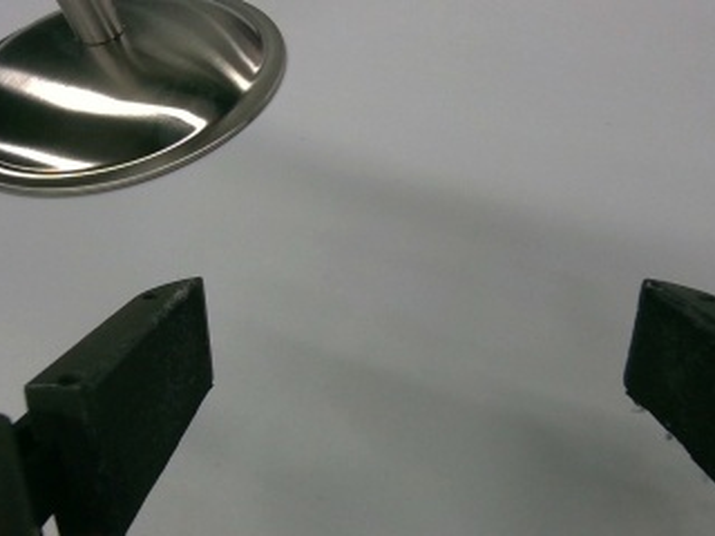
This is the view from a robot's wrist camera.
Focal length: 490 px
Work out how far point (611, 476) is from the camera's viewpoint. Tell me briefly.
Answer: 108 millimetres, roughly.
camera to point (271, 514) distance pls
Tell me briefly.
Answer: 110 millimetres from the camera.
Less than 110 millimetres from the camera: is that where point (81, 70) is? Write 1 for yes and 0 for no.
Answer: 0
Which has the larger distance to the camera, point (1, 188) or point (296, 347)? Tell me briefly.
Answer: Probably point (1, 188).
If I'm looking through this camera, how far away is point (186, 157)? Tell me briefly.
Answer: 181 millimetres, roughly.
